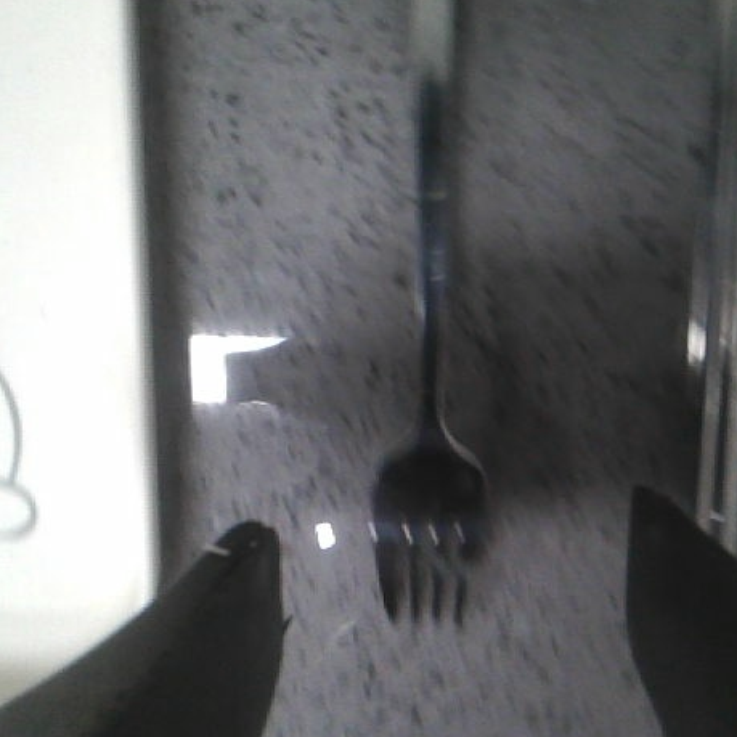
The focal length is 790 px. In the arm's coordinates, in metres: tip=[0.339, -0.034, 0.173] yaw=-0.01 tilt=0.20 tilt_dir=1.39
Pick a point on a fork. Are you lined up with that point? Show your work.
Fork: pixel (429, 488)
Going straight down, the gripper lands at: (452, 462)
Error right in the picture ≈ -0.005 m
Error up in the picture ≈ -0.005 m
Picture right, in the arm's axes = (cos(yaw), sin(yaw)) = (cos(-0.01), sin(-0.01)) = (1.000, -0.010)
Picture up, in the arm's axes = (-sin(yaw), cos(yaw)) = (0.010, 1.000)
Move = error right * picture right + error up * picture up = -0.005 * (1.000, -0.010) + (-0.005) * (0.010, 1.000) = (-0.005, -0.005) m
New position = tip + move = (0.339, -0.034) + (-0.005, -0.005) = (0.334, -0.039) m
Length of the move = sqrt((-0.005)^2 + (-0.005)^2) = 0.007 m
Lined up (within 0.02 m)? 0.007 < 0.02, so yes
